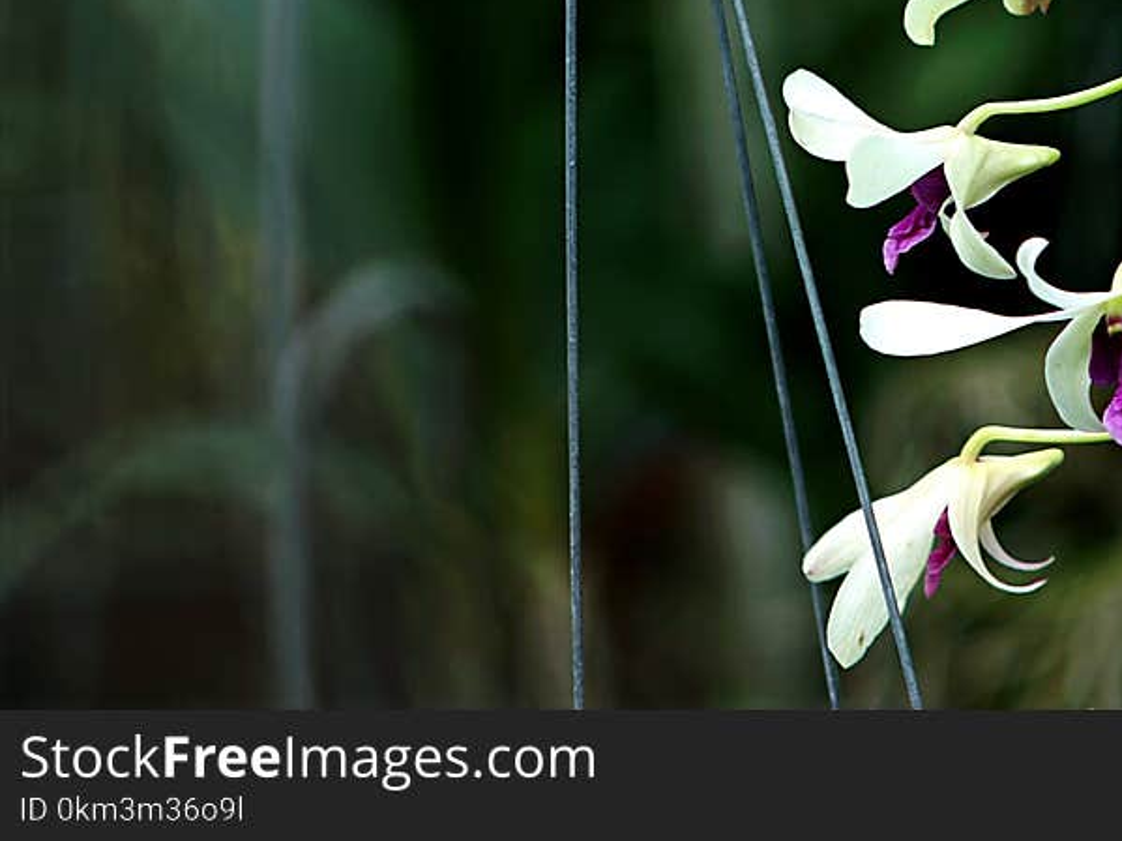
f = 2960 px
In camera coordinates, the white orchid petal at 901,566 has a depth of 49.7 cm.
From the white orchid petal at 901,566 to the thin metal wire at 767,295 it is 6.0 cm.
